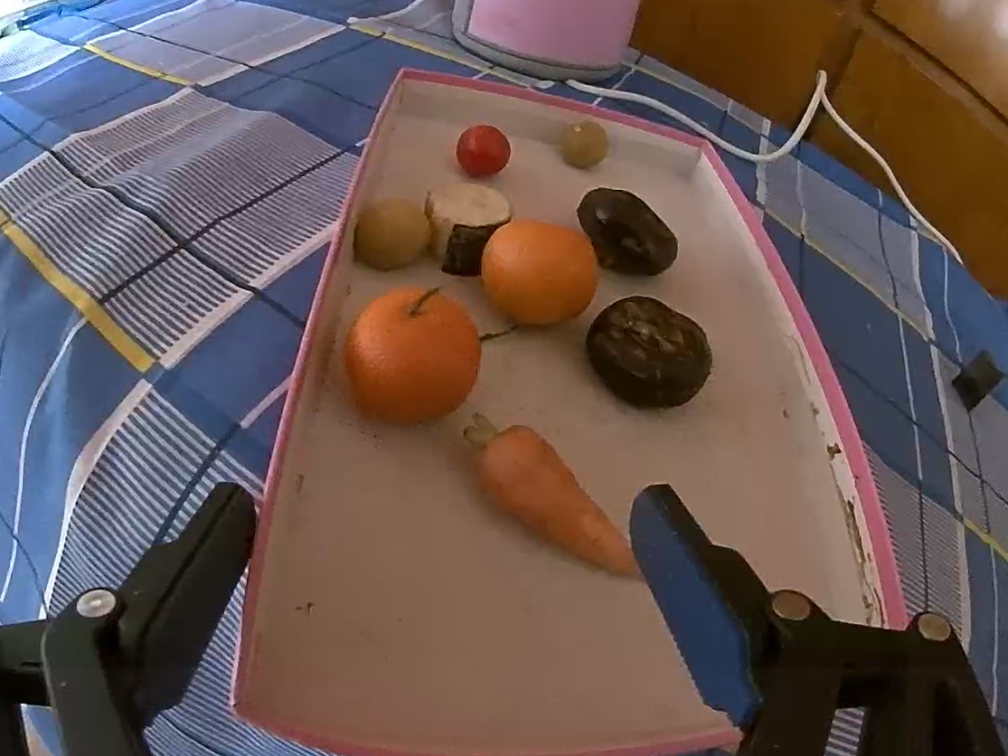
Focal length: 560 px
Question: If they were matching objects, which would take up fewer pixels in this wrist-camera shot, the carrot at x=523, y=474 or the red tomato at x=483, y=147?
Options: the red tomato | the carrot
Answer: the red tomato

Question: First claim: the red tomato at x=483, y=147 is not nearer the camera than the carrot at x=523, y=474. Second claim: the carrot at x=523, y=474 is not nearer the camera than the red tomato at x=483, y=147. Which is accurate, the second claim or the first claim?
Options: the second claim | the first claim
Answer: the first claim

Question: With y growing downward, would a filter keeping objects whose y is greater than the y of the red tomato at x=483, y=147 keep the carrot at x=523, y=474?
Options: yes | no
Answer: yes

